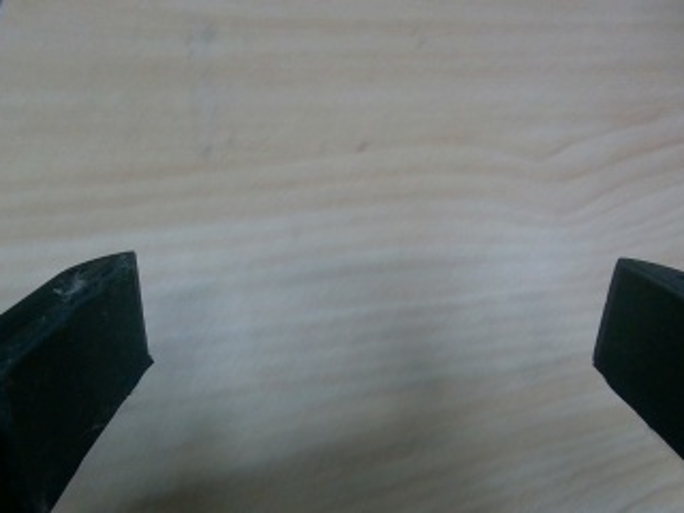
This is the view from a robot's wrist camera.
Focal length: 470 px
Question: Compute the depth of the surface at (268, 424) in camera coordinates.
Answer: The surface at (268, 424) has a depth from the camera of 11.6 centimeters.

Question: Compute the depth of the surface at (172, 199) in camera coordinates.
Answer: The surface at (172, 199) has a depth from the camera of 14.8 centimeters.

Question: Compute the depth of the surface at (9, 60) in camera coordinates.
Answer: The surface at (9, 60) has a depth from the camera of 17.3 centimeters.

